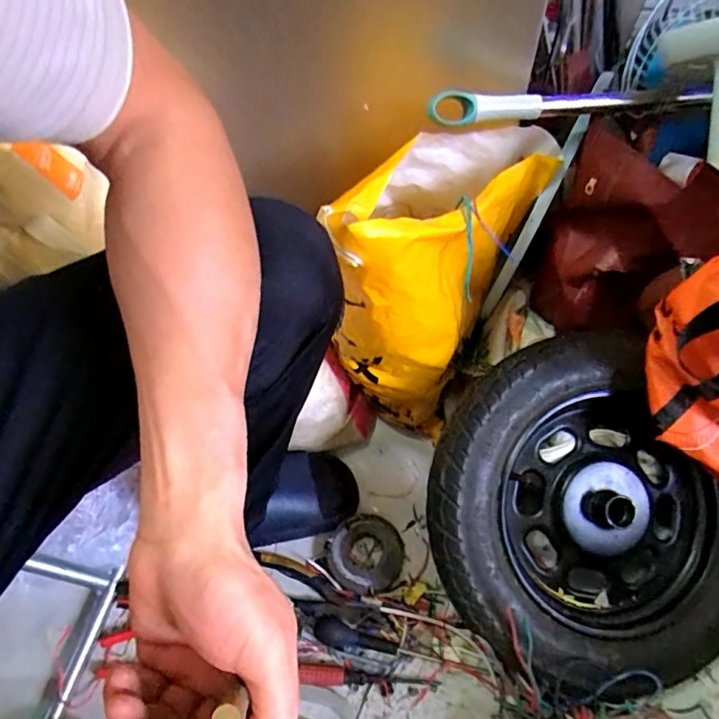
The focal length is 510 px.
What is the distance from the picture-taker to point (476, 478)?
522 mm

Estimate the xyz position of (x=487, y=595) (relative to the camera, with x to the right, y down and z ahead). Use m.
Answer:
(0.131, 0.241, 0.503)

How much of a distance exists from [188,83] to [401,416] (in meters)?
0.482

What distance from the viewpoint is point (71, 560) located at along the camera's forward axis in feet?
2.046

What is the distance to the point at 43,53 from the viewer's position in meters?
0.238

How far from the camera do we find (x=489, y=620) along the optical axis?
49.8cm

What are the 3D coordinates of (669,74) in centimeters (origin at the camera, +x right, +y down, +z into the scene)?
(31.9, -29.1, 52.6)

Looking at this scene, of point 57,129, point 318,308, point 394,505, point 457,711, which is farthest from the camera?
point 394,505

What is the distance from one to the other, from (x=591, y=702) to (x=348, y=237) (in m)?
0.512

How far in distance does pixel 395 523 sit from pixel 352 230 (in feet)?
1.381

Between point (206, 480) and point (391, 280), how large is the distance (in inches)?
11.13

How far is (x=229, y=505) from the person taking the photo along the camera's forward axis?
25.9cm

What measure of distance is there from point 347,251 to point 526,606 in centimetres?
40.5

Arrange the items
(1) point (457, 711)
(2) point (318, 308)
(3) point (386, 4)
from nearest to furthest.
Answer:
(2) point (318, 308), (3) point (386, 4), (1) point (457, 711)

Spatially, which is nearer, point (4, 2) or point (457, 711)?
point (4, 2)

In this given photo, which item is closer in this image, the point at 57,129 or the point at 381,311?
the point at 57,129

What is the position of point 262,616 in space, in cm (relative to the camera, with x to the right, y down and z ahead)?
(-4.5, 12.0, 23.3)

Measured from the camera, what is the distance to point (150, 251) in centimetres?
27.3

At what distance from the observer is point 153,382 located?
0.274m

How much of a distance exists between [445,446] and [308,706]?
348 mm

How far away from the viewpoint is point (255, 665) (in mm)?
226

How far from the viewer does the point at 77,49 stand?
0.247 meters

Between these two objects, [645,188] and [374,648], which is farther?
[374,648]
